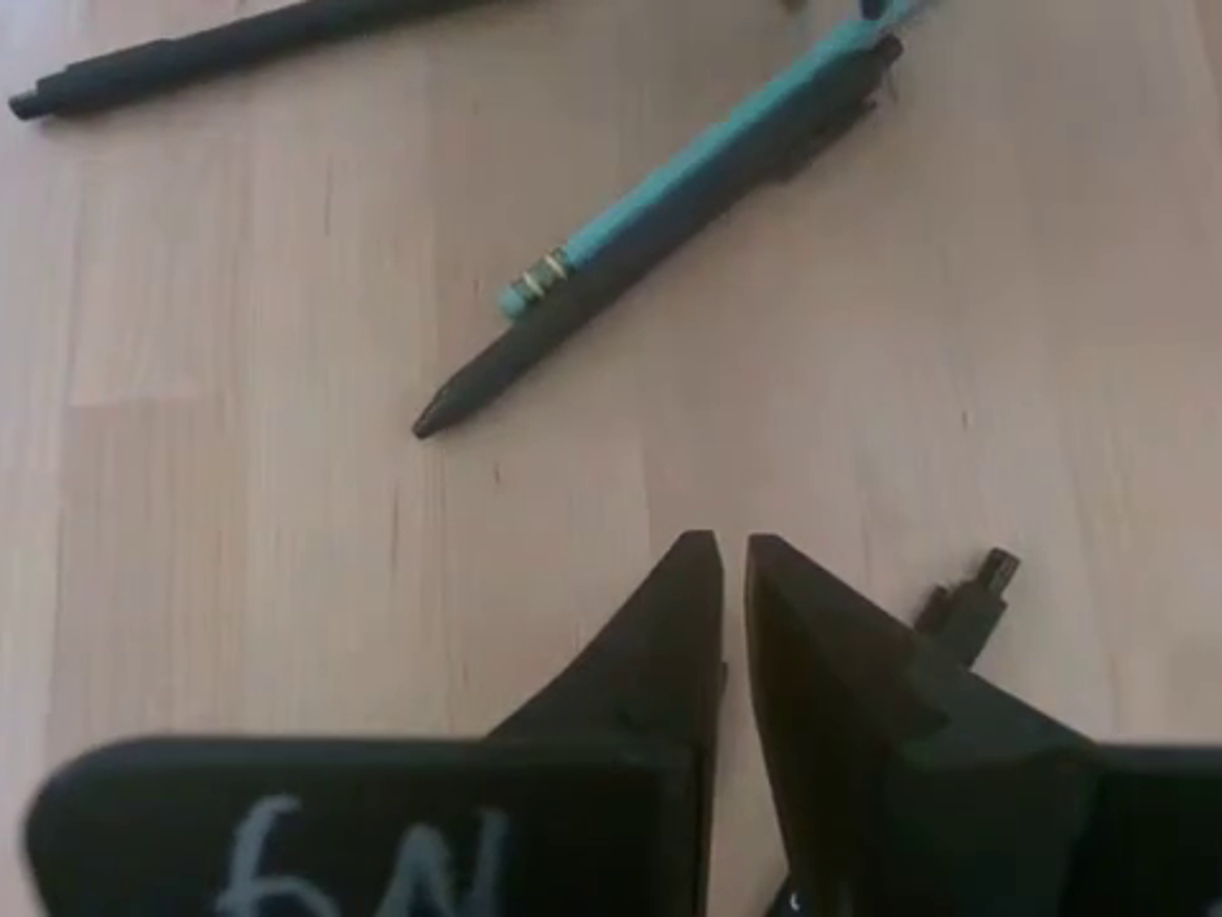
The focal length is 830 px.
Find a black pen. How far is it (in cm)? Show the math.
Location: (821, 105)
Endpoints: (421, 412), (900, 49)
Size in the image = sqrt((900 - 421)**2 + (412 - 49)**2) = 601 px
Physical size ~ 14.4 cm
Depth = focal length * physical size / size in the image = 830 * 14.4 / 601 = 19.9 cm
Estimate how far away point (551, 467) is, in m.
0.188
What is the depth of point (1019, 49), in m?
0.201
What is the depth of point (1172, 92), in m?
0.197
